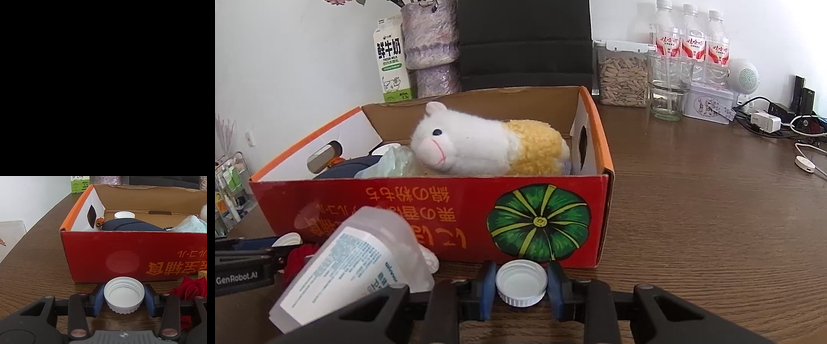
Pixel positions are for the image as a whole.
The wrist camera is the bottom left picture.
farther from camera: the dark navy pouch @ (132,226) than the crumpled pale-green tissue @ (190,225)?
1) Yes 2) No
1)
Under 7 cm from the camera, the wide white ribbed plastic cap @ (124,297)?
1) No 2) Yes
1)
Check whether the surface at (159,178) lies at a greater depth than the red printed cardboard box @ (167,256).
1) Yes 2) No
1)
From the camera, how far is the surface at (153,203)?
1) 34 cm 2) 65 cm
1)
